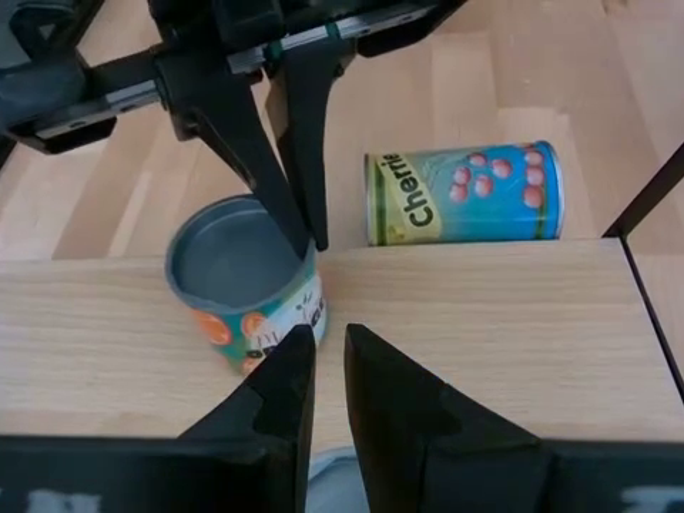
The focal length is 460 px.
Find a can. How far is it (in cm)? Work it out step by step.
Position in the image: (470, 194)
Opposite edges: (366, 199), (562, 189)
Size in the image = sqrt((562 - 366)^2 + (199 - 189)^2) = 196 px
Actual size: about 9.8 cm
Distance from the camera = focal length * actual size / size in the image = 460 * 9.8 / 196 = 23.0 cm
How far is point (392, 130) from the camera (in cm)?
36.0
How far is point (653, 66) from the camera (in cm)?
34.8
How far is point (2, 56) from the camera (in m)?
2.27
